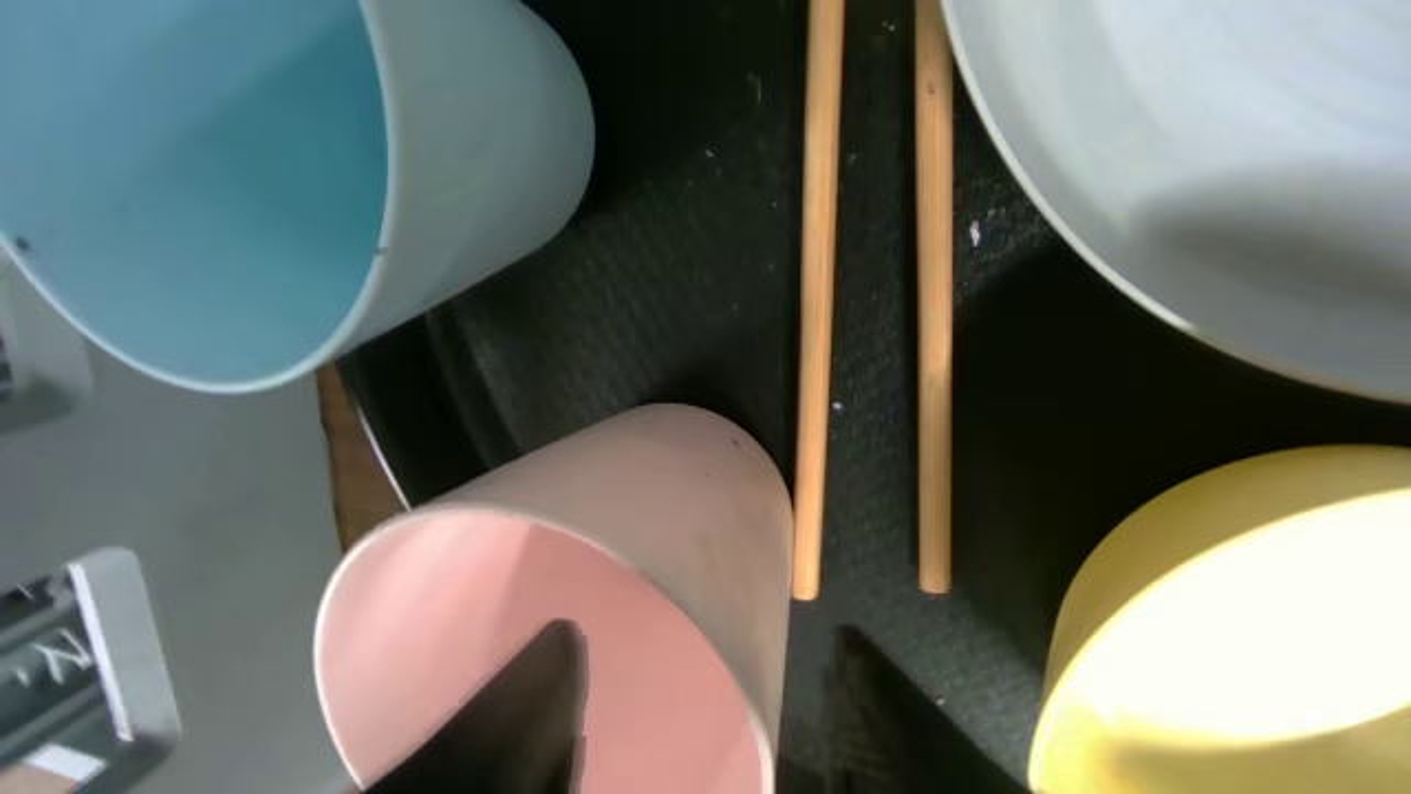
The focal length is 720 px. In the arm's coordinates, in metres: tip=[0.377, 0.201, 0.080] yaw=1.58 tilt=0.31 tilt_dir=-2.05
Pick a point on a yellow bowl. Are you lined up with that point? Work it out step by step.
Yellow bowl: pixel (1226, 682)
Spot straight below the gripper: (721, 608)
Gap right in the picture ≈ 0.097 m
Gap up in the picture ≈ -0.043 m
Picture right, in the arm's axes = (cos(yaw), sin(yaw)) = (cos(1.58), sin(1.58)) = (-0.009, 1.000)
Picture up, in the arm's axes = (-sin(yaw), cos(yaw)) = (-1.000, -0.009)
Move = gap right · picture right + gap up · picture up = 0.097 · (-0.009, 1.000) + (-0.043) · (-1.000, -0.009) = (0.042, 0.097) m
Target = tip + move = (0.377, 0.201) + (0.042, 0.097) = (0.419, 0.298) m
Length of the move = √(0.042² + 0.097²) = 0.106 m
Lined up (within 0.02 m)? 0.106 ≥ 0.02, so no
